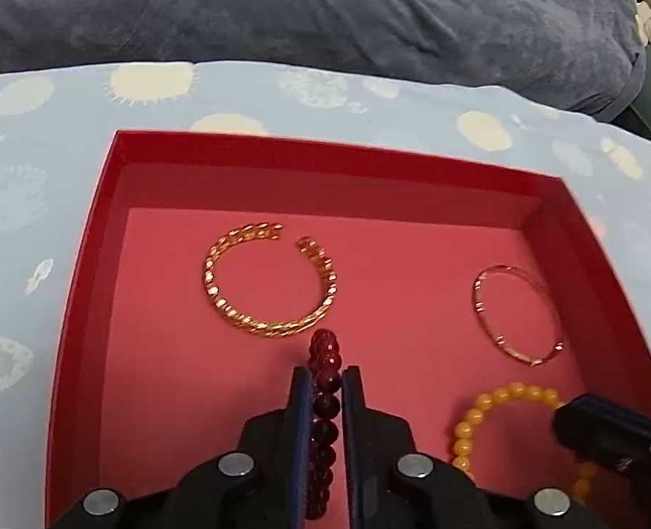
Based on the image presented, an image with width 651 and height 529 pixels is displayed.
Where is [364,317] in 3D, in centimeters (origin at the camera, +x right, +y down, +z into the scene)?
(1.8, 2.4, 20.3)

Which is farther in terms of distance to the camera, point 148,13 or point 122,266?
point 148,13

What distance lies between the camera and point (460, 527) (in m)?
0.06

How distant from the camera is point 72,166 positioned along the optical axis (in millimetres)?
216

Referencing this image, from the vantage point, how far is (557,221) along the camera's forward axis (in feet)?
0.77

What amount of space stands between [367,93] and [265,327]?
0.703 ft

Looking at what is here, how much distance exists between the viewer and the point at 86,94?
25.4cm

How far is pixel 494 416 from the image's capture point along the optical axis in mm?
186

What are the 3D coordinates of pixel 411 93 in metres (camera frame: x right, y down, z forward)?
(0.069, -0.137, 0.334)

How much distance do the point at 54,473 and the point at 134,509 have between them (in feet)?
0.15

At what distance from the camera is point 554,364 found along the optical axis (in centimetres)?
21.1

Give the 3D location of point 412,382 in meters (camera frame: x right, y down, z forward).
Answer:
(0.038, 0.052, 0.188)

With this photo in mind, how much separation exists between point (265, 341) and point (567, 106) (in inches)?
40.88

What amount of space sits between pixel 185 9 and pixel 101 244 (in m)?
0.59

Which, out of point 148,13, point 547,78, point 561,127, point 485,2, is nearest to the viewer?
point 561,127

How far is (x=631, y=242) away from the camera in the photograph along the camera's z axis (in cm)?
29.7

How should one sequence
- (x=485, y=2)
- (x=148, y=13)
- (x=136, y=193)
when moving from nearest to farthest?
(x=136, y=193), (x=148, y=13), (x=485, y=2)

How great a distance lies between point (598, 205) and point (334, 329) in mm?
262

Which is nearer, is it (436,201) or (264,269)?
(264,269)

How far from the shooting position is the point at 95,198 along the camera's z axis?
0.484 ft

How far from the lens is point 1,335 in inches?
6.08

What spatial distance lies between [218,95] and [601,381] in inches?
11.53
